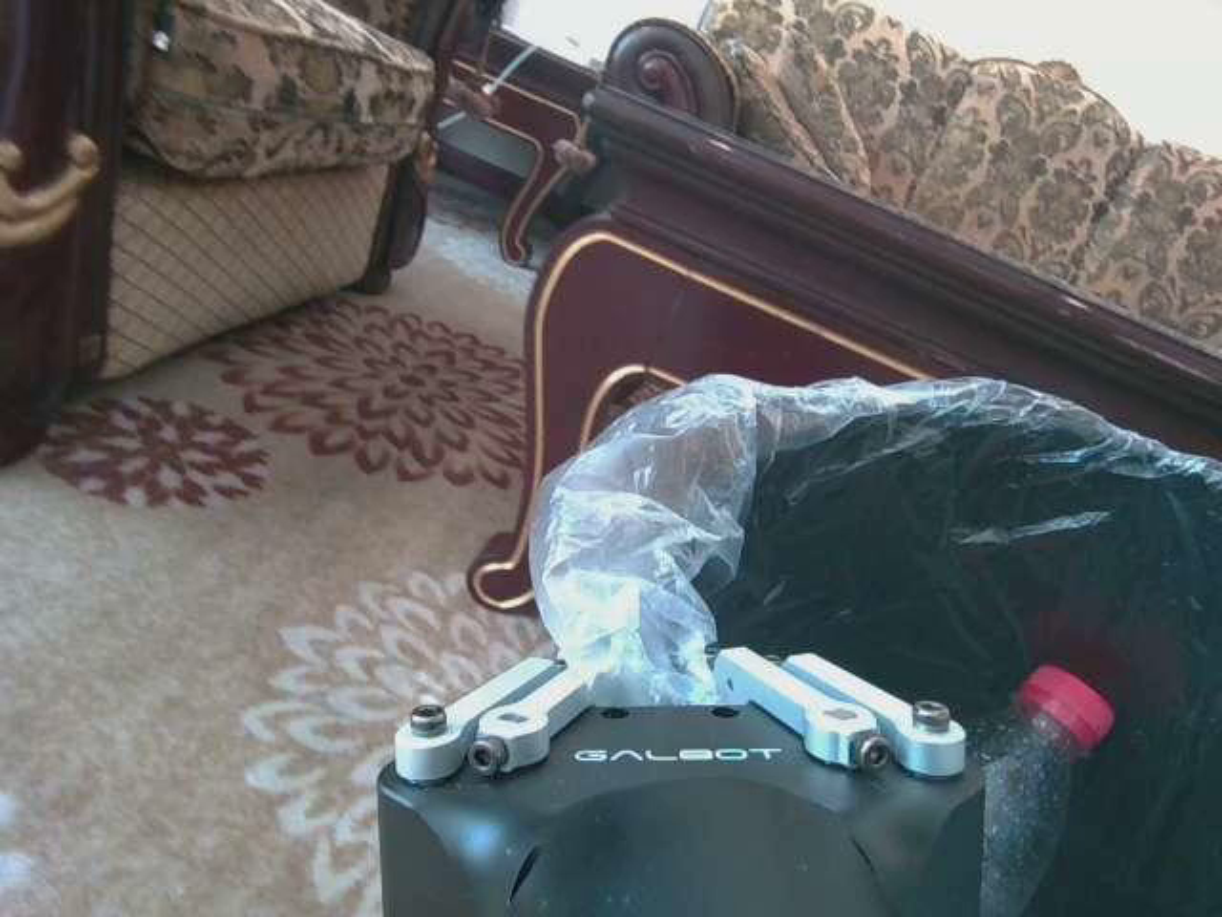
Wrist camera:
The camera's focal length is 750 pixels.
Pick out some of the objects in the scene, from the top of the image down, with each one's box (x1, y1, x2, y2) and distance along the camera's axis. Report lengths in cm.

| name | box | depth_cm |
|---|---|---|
| floral sofa | [0, 0, 472, 460] | 75.2 |
| floral sofa | [703, 0, 1222, 353] | 210.4 |
| floral armchair | [470, 0, 1222, 611] | 55.5 |
| beige floral carpet | [0, 201, 548, 917] | 70.9 |

